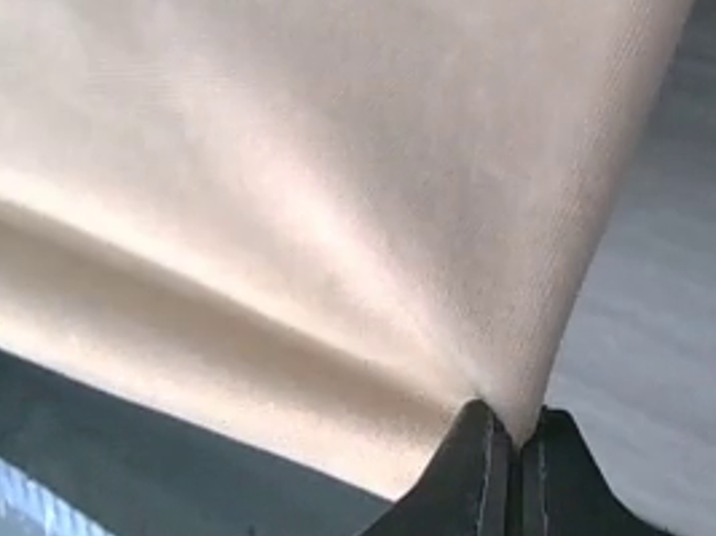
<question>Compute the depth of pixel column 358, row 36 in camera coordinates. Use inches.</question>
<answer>approx. 8.2 inches</answer>
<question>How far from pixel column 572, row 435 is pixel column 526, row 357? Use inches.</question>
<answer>approx. 1.3 inches</answer>
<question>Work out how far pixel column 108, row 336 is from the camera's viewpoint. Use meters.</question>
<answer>approx. 0.213 meters</answer>
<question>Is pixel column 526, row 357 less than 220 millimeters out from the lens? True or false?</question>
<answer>true</answer>
